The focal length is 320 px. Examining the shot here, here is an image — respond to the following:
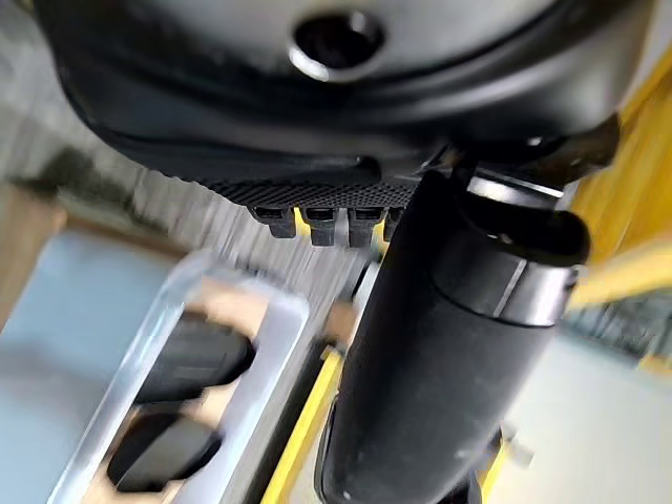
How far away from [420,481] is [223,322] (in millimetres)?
557

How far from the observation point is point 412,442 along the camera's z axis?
0.068 m

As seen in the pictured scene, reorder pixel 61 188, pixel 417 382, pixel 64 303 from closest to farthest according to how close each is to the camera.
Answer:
pixel 417 382 < pixel 64 303 < pixel 61 188

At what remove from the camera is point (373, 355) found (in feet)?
0.218

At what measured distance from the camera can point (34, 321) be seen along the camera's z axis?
0.502 meters

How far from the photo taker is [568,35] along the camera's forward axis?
37 millimetres

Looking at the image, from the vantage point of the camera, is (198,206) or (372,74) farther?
(198,206)

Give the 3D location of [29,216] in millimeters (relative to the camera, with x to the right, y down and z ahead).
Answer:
(-559, -87, 546)

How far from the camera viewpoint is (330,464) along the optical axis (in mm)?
87

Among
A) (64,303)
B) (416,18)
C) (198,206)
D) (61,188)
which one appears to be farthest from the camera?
(198,206)

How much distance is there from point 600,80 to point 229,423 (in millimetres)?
848

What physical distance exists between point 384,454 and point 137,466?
587 millimetres

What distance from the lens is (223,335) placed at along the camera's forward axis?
571mm

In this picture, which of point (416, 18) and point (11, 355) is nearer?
point (416, 18)

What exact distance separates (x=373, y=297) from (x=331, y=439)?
1.76 inches

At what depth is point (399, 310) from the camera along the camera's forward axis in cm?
6.0

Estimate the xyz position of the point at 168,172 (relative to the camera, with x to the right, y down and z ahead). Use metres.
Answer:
(-0.037, -0.019, 0.063)

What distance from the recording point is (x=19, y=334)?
0.512 meters

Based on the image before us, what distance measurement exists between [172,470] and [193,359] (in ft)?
0.727

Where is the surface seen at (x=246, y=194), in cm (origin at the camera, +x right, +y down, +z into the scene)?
(-3.0, -2.1, 9.1)

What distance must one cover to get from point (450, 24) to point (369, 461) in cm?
8.4

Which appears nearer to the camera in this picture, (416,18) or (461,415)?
(416,18)

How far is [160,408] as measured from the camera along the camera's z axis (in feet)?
1.629
